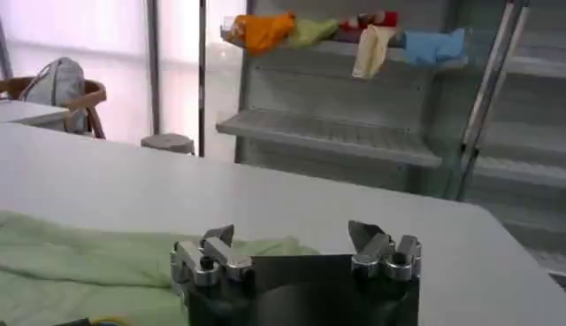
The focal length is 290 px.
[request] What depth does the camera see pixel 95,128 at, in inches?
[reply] Its depth is about 62.4 inches.
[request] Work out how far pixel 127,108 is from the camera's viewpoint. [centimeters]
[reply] Approximately 200.9 centimeters.
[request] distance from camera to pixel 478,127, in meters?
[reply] Depth: 0.930 meters.
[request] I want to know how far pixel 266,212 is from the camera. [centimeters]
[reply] Its depth is about 48.3 centimeters.
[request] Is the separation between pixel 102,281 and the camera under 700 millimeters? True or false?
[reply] true
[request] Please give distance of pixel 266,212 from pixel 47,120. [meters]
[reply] Best guess: 0.852 meters.
